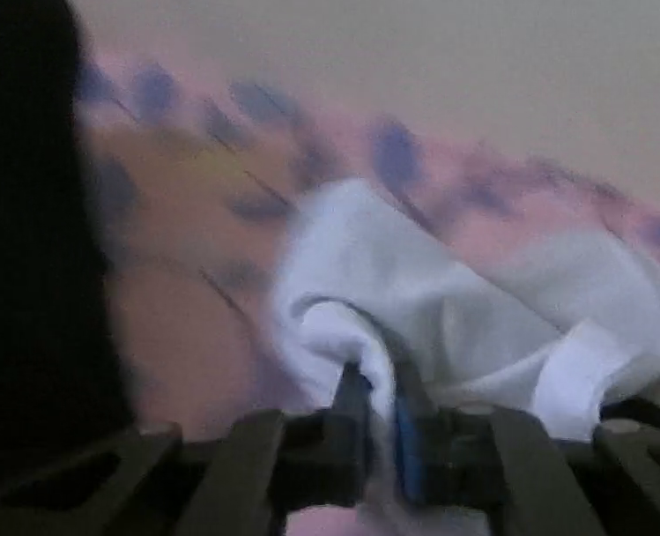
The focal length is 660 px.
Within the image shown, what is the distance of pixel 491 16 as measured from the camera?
292mm

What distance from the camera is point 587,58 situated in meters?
0.292

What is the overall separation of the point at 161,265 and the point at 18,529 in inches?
7.38

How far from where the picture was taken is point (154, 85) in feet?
1.127

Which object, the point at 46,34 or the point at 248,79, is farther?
the point at 248,79

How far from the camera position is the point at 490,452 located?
9.5 cm

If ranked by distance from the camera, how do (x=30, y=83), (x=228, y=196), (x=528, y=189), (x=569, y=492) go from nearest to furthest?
(x=569, y=492)
(x=30, y=83)
(x=228, y=196)
(x=528, y=189)

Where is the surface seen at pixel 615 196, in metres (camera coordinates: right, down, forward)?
(0.154, -0.038, 0.337)

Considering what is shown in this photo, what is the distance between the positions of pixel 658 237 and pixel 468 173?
111 millimetres

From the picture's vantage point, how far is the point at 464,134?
335 mm

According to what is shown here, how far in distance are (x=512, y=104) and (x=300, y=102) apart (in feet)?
0.362

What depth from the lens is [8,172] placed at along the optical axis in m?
0.182

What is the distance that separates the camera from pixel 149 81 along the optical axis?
1.133 ft

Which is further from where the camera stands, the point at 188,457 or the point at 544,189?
the point at 544,189

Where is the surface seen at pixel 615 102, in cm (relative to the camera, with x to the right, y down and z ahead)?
(14.1, -8.2, 30.3)

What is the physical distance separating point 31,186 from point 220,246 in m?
0.094

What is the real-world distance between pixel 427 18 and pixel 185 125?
0.132m

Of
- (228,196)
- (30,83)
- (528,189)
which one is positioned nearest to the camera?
(30,83)

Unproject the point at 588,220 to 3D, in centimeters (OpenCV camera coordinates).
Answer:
(13.4, -2.4, 32.8)

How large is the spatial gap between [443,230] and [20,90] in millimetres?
192

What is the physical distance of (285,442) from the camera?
0.320 feet

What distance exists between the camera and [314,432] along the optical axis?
104 millimetres
